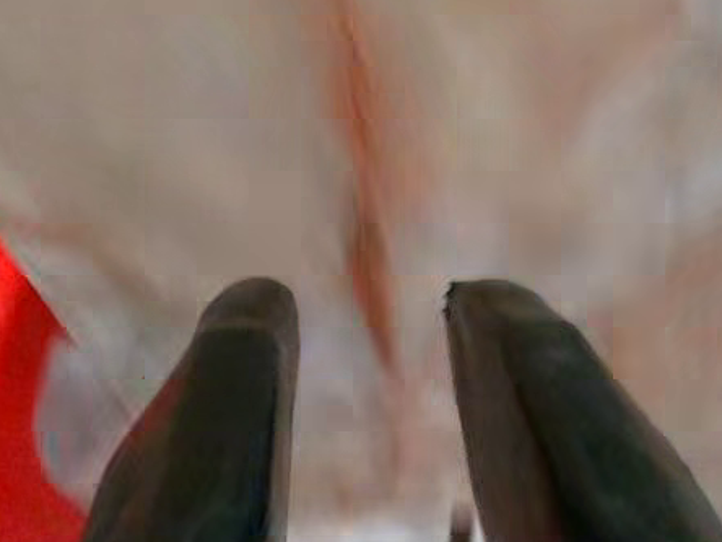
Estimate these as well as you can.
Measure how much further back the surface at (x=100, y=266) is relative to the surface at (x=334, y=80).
about 6.5 centimeters
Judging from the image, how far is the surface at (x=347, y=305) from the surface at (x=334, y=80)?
about 8.7 centimeters
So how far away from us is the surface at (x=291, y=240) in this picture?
about 20.5 centimeters
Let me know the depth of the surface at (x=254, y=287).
about 9.1 centimeters
